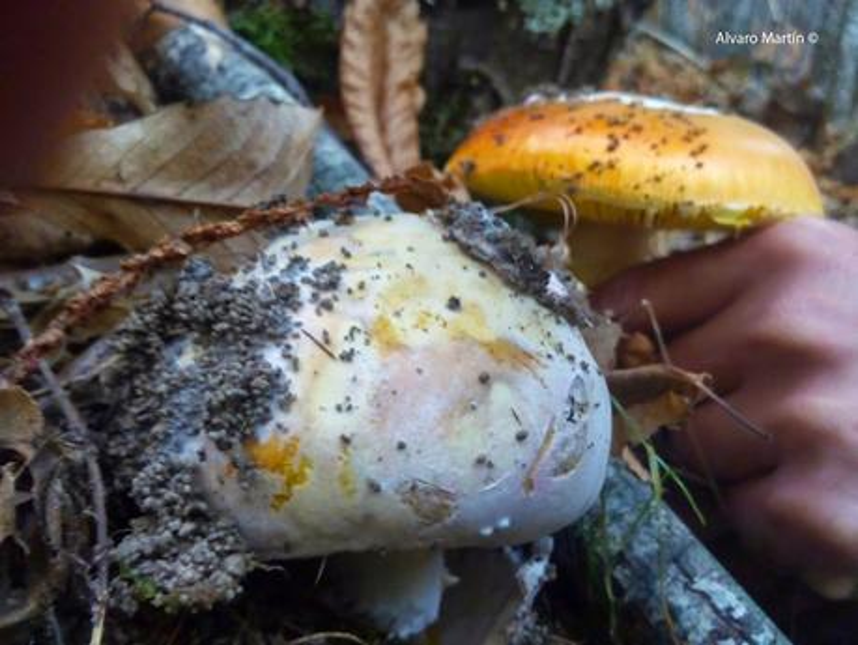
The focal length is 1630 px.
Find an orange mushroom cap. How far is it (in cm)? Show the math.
Pixel: (638, 161)
Endpoints: (462, 146), (814, 180)
Size in the image = √((814 − 462)² + (180 − 146)²) = 354 px
Actual size ≈ 10.1 cm
Depth = focal length × actual size / size in the image = 1630 × 10.1 / 354 = 46.5 cm
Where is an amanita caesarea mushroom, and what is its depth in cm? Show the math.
Pixel: (386, 393)
Endpoints: (143, 382), (610, 412)
Size in the image = √((610 − 143)² + (412 − 382)²) = 468 px
Actual size ≈ 9.2 cm
Depth = focal length × actual size / size in the image = 1630 × 9.2 / 468 = 32.0 cm
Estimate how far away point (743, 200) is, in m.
0.456
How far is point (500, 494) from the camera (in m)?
0.315
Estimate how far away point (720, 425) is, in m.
0.458
